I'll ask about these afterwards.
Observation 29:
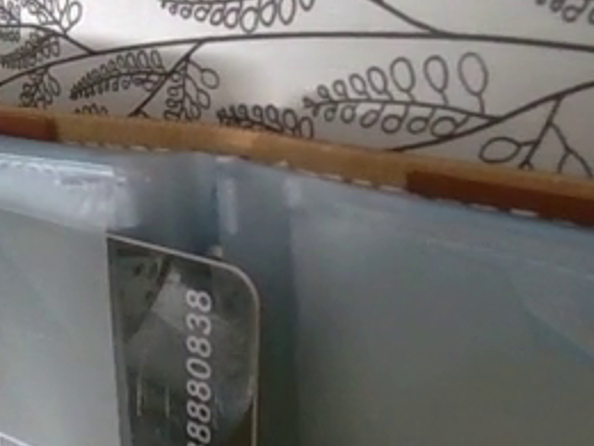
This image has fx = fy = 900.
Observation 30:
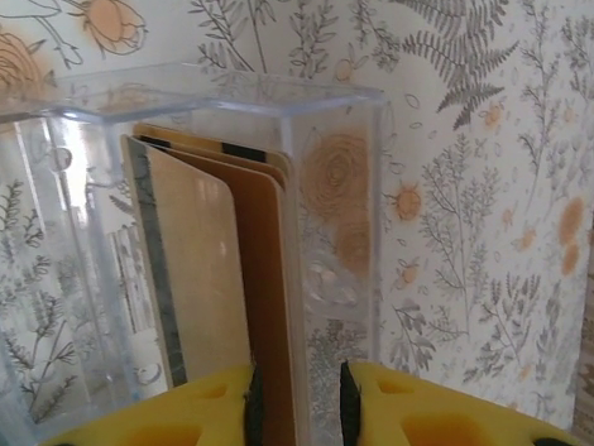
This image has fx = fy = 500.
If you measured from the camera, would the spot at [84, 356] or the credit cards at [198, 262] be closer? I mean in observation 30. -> the credit cards at [198, 262]
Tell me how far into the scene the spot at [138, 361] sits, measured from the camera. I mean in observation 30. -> 7.7 in
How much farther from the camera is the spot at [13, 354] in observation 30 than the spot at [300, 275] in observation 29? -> 3.5 in
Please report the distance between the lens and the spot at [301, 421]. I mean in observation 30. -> 4.4 in
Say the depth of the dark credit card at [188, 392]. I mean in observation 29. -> 3.2 in
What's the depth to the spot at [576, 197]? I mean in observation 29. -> 2.8 in
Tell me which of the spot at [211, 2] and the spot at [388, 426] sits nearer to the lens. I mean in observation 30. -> the spot at [388, 426]
